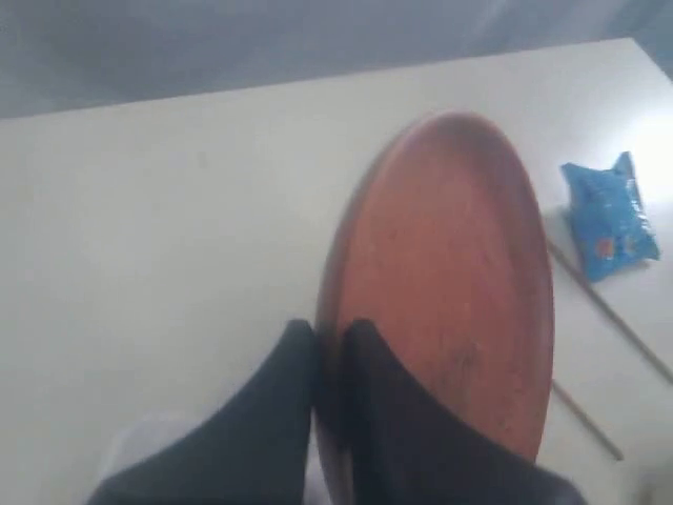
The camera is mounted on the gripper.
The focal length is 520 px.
If I'm looking through this camera, how far away is pixel (231, 362)? No need to be exact. about 365mm
I'd like the distance from the camera to pixel (140, 394). No need to be exact. about 333mm
Q: distance between pixel (97, 121) and pixel (24, 25)? No need to be exact. about 113mm
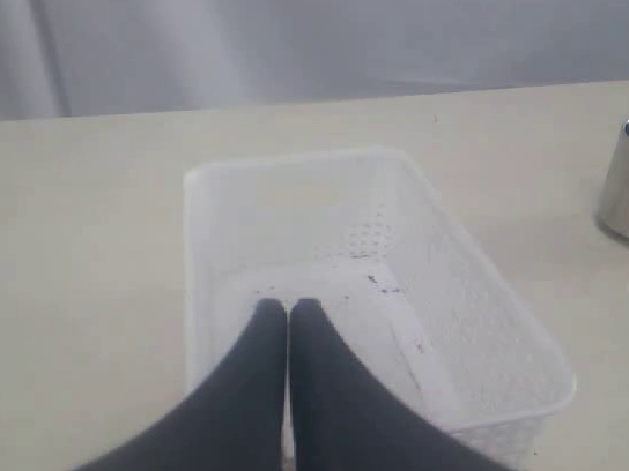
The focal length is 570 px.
If I'm looking through this camera, how far away is pixel (619, 158)? No need to be exact. about 431mm
I'd like the distance from the camera to pixel (609, 390). No need to be exact. about 337mm
Q: distance between pixel (387, 219) and pixel (571, 324)? No need to be exact. about 135mm
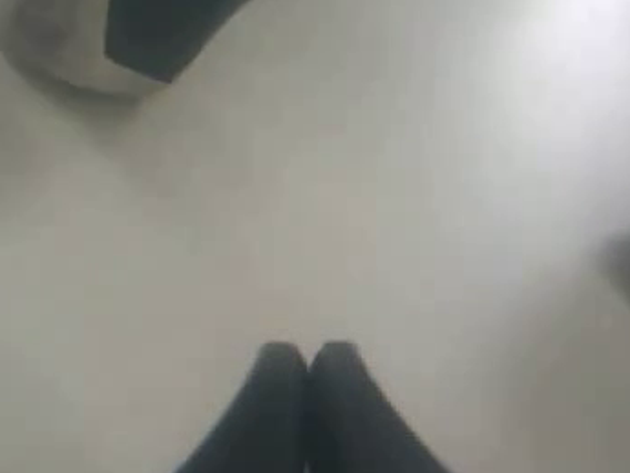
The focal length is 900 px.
If I'm looking through this camera, how far away is pixel (72, 190)? No need to be exact. about 293mm
I'd like the distance from the camera to pixel (117, 75). No need to be exact. about 311mm
Q: distance between pixel (72, 190) and pixel (167, 329)? No need to be exact. about 59mm
